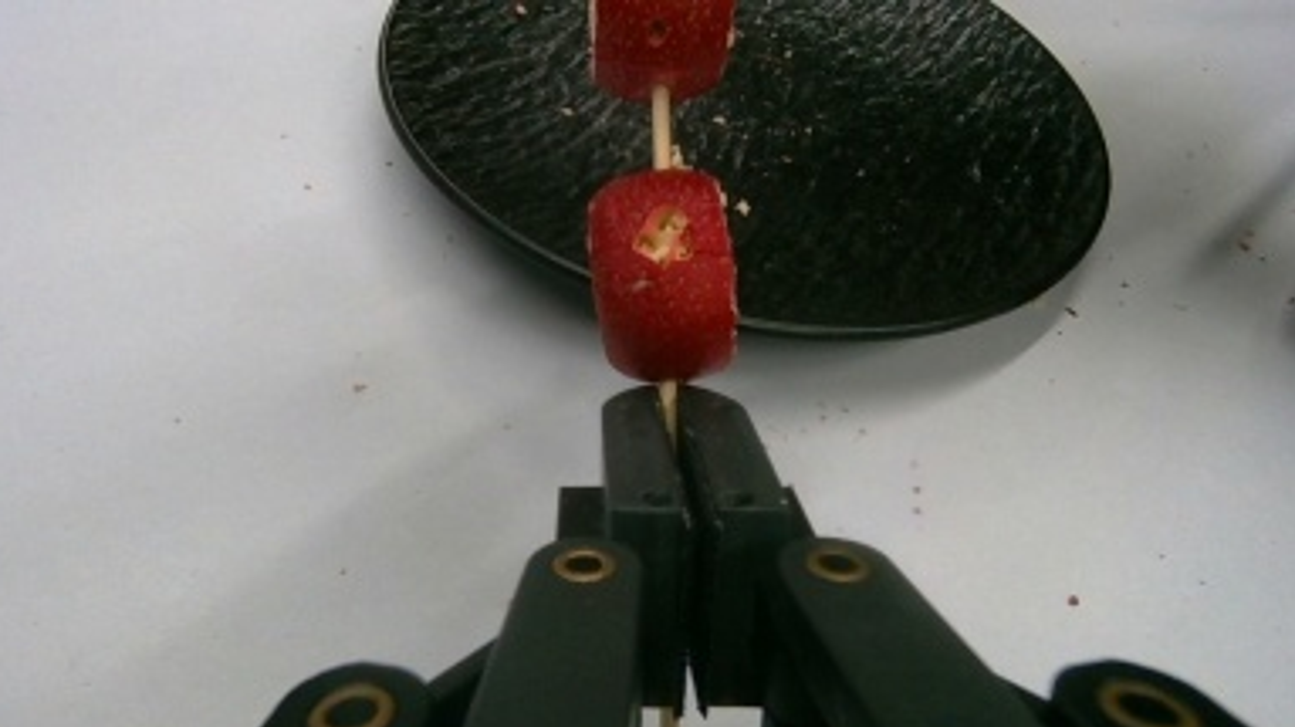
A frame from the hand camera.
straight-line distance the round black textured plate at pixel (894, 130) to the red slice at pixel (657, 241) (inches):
7
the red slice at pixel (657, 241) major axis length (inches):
1
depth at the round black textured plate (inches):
9
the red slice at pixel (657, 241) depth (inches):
3
